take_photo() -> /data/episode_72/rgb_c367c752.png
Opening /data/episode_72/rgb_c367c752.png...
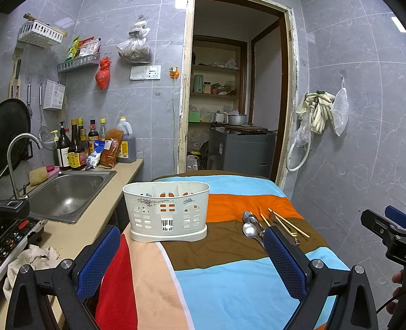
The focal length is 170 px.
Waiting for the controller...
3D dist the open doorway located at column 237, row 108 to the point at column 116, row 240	2363 millimeters
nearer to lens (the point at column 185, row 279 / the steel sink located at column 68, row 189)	The point at column 185, row 279
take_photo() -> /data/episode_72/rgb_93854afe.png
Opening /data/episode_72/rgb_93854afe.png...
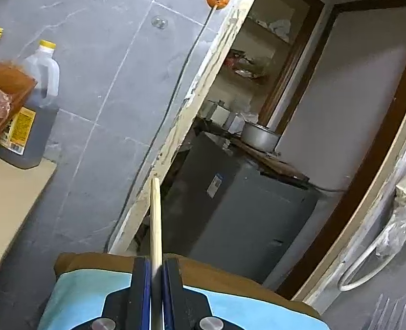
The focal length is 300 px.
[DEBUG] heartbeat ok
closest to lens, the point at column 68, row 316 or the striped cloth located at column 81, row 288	The point at column 68, row 316
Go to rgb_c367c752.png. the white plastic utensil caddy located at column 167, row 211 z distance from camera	337 millimeters
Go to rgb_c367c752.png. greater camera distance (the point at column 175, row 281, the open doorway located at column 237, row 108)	The open doorway located at column 237, row 108
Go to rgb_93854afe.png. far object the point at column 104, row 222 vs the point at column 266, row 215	The point at column 266, row 215
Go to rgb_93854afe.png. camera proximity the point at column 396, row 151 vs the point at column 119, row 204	The point at column 119, row 204
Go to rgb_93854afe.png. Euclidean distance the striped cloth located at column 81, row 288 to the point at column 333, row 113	1525 millimeters
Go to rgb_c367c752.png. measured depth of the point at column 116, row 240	95 millimeters
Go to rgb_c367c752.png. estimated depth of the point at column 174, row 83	883 millimeters
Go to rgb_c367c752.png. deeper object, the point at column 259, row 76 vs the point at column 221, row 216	The point at column 259, row 76
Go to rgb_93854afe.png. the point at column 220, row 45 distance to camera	642 millimeters
